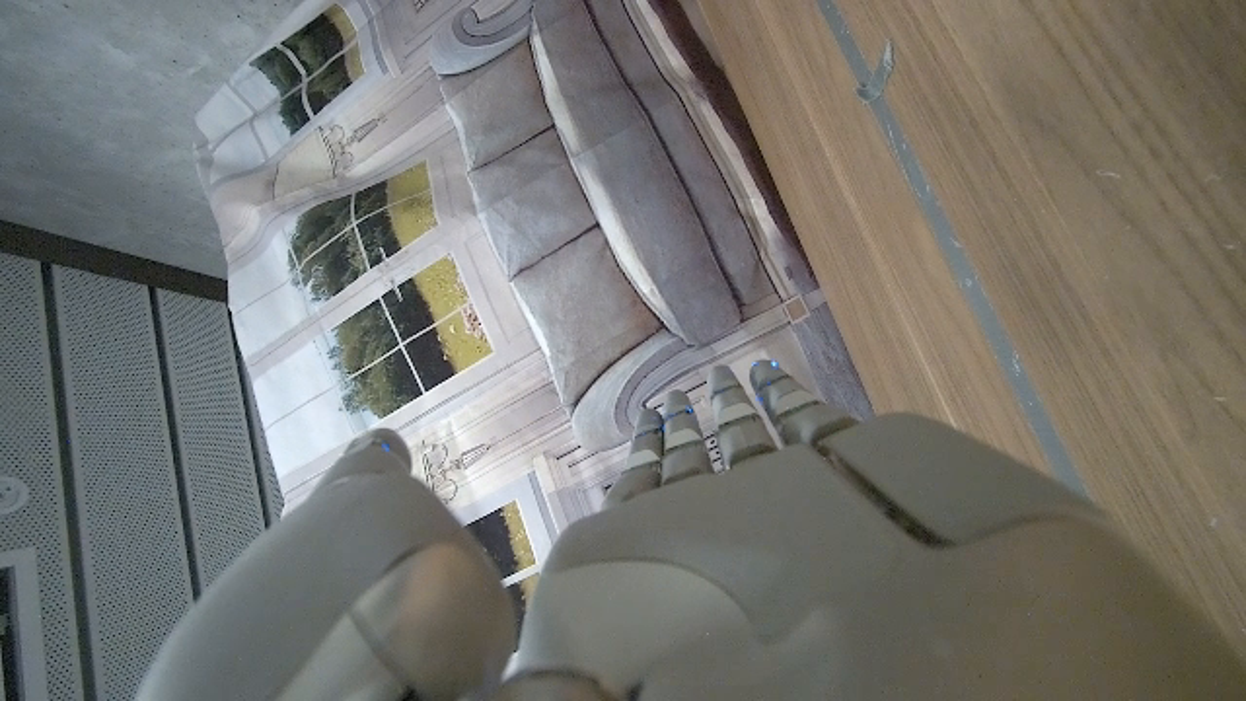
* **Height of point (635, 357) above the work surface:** 9 in.
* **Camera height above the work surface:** 6 in.
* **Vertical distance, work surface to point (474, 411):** 19 in.
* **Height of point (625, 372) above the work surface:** 10 in.
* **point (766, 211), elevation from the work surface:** 1 in.
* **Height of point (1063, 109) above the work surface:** 0 in.
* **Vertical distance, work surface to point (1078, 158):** 0 in.
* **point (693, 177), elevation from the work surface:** 4 in.
